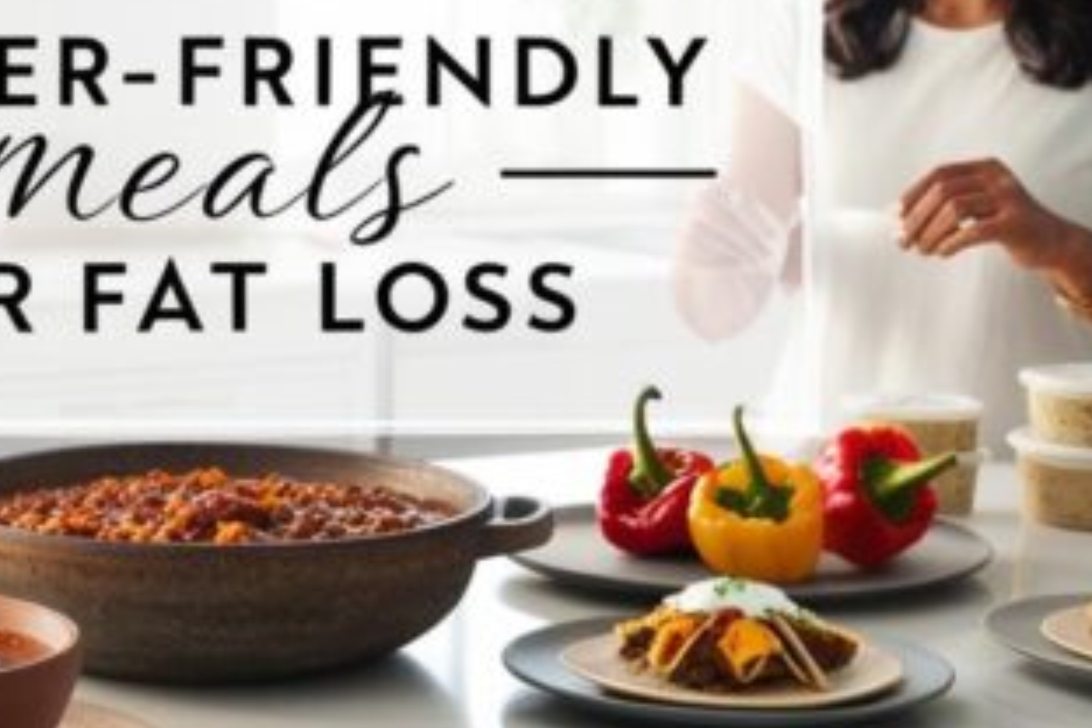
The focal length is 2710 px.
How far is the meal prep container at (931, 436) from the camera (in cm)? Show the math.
Endpoints: (849, 424), (984, 424)
True size ≈ 11.2 cm
Size in the image = 984 − 849 = 135 px
Depth = focal length × true size ÷ size in the image = 2710 × 11.2 ÷ 135 = 224.8 cm
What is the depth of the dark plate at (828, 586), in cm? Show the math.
Endpoints: (528, 550), (984, 568)
True size ≈ 33.1 cm
Size in the image = √((984 − 528)² + (568 − 550)²) = 456 px
Depth = focal length × true size ÷ size in the image = 2710 × 33.1 ÷ 456 = 196.7 cm
